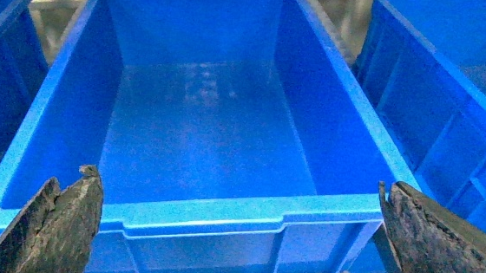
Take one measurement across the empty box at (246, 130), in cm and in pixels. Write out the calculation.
Real span ~ 35.2 cm
Edge pixels: (13, 141), (382, 125)
Span in pixels = sqrt((382 - 13)**2 + (141 - 125)**2) = 369 px
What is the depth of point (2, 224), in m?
0.252
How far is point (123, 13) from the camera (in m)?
0.654
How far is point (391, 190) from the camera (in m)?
0.099
